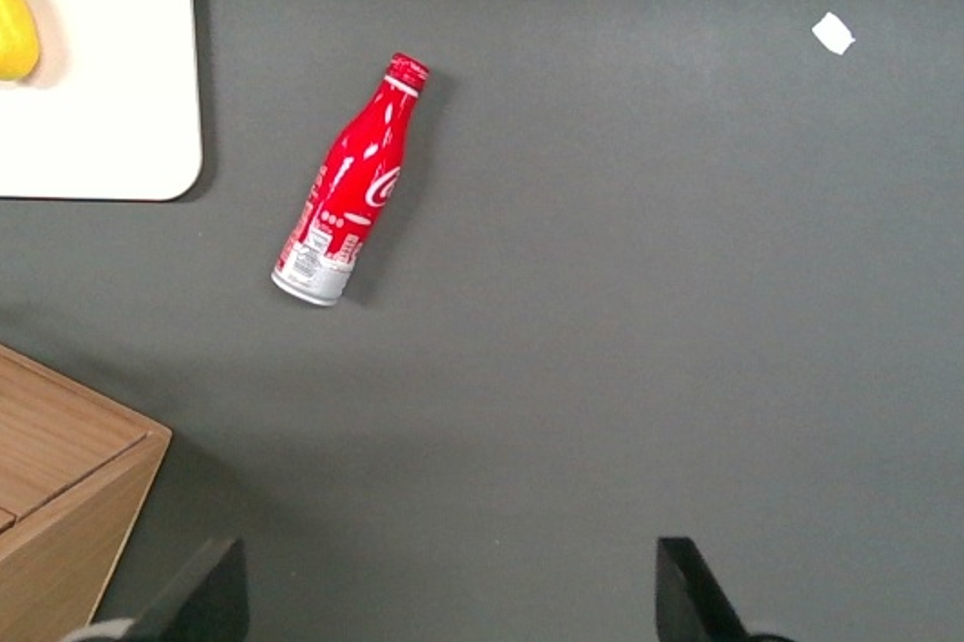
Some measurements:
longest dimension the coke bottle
About 187 mm
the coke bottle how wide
About 52 mm
